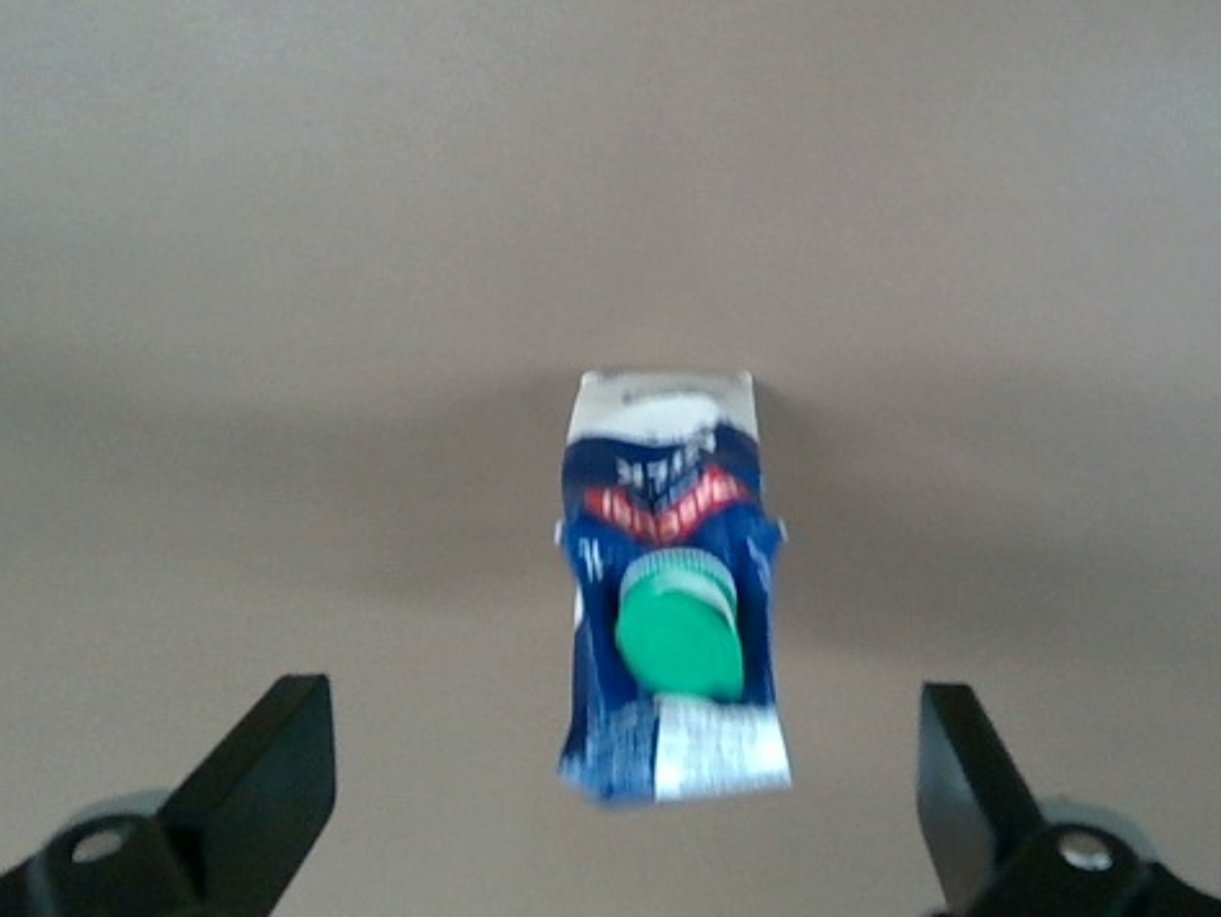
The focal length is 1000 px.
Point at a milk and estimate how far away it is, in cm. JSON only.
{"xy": [673, 573], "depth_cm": 25.5}
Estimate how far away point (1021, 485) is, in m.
0.453
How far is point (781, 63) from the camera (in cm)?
41.8
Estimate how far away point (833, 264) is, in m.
0.433
